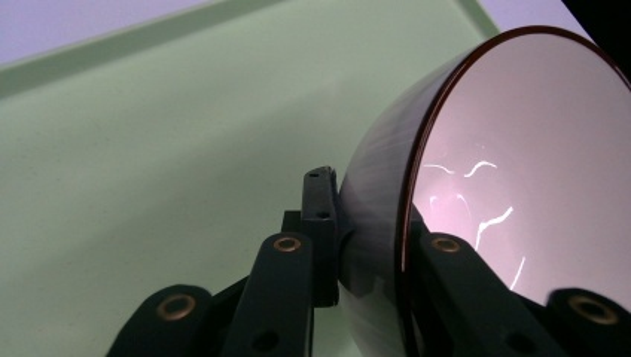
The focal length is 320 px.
1. When you look at this photo, can you tell me which of the two, the spot at (258, 158) or the spot at (453, 34), is positioned farther away from the camera that took it?
The spot at (453, 34)
2. What's the length of the vector from the spot at (314, 87) to the spot at (258, 158)?
Around 6.2 cm
3. Which has the lower depth value, the spot at (305, 268) or the spot at (75, 267)?
The spot at (305, 268)
4. From this vantage point, how far off is the spot at (45, 124)?
Around 14.3 cm
5. Can you see whether the spot at (401, 213) or the spot at (314, 87) is farther from the camera?
The spot at (314, 87)
6. how far apart the spot at (45, 124) and the spot at (305, 268)
Around 14.8 cm
